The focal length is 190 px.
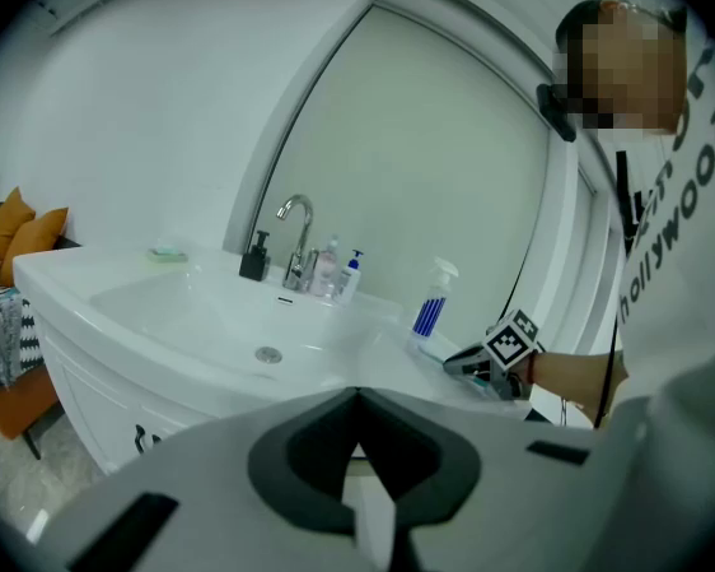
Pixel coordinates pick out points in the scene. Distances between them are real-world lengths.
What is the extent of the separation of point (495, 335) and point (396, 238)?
66.3 centimetres

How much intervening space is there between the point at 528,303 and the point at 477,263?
0.476 metres

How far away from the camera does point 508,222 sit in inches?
38.56

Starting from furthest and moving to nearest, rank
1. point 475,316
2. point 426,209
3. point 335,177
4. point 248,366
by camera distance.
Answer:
point 475,316
point 426,209
point 335,177
point 248,366

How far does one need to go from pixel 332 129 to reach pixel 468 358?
0.955 m

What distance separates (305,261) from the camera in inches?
20.07

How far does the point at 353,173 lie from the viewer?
759 millimetres

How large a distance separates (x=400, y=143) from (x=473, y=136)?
1.584 feet

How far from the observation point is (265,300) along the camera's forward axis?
1.634ft

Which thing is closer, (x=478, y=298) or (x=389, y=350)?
(x=389, y=350)

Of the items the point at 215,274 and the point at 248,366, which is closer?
the point at 248,366

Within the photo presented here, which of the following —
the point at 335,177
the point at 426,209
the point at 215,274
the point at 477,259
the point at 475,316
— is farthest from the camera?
the point at 475,316

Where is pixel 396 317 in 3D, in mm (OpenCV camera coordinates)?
(142, 116, 683)

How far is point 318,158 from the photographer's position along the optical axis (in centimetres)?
71.5

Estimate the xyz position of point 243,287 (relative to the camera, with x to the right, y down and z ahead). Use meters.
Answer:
(-0.312, 0.002, 0.482)

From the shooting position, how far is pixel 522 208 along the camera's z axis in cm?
98.1

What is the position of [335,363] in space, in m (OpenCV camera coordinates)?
(-0.062, 0.213, 0.500)

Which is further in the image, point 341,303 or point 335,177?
point 335,177

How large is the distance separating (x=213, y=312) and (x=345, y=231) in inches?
22.98

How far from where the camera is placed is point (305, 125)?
66.9 centimetres

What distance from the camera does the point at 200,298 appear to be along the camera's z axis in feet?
1.447

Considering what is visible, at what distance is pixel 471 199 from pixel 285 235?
3.124ft

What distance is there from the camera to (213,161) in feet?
1.587
